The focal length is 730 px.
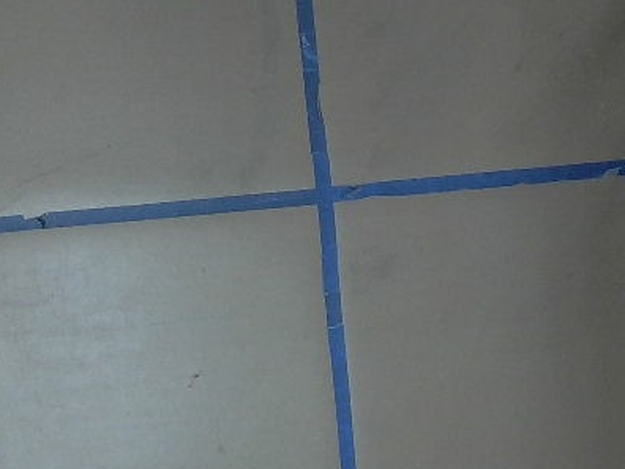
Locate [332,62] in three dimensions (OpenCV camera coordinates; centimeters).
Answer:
(1.2, -10.3, 44.1)

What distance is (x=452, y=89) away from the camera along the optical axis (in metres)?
0.44

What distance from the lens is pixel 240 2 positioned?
1.438 feet

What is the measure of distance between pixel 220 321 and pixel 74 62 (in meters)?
0.18

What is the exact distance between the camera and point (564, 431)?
469 mm

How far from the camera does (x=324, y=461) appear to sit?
1.573 feet

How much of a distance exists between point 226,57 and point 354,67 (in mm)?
77

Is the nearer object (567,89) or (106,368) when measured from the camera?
(567,89)

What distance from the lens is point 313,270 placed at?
46.1 centimetres

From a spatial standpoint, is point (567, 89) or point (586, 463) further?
point (586, 463)

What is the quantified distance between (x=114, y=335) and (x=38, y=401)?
0.07m

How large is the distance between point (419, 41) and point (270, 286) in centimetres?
17.5

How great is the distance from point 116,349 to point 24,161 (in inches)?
5.13

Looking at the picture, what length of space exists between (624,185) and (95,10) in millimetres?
336

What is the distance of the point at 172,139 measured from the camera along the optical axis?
1.484 ft

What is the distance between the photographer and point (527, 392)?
0.47 m

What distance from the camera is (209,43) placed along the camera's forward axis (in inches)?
17.43

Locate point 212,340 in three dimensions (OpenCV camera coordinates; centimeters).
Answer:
(-6.4, 6.8, 47.0)

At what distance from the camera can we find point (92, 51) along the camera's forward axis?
0.45m

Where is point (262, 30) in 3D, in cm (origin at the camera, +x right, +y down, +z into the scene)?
(-2.9, -12.1, 44.0)
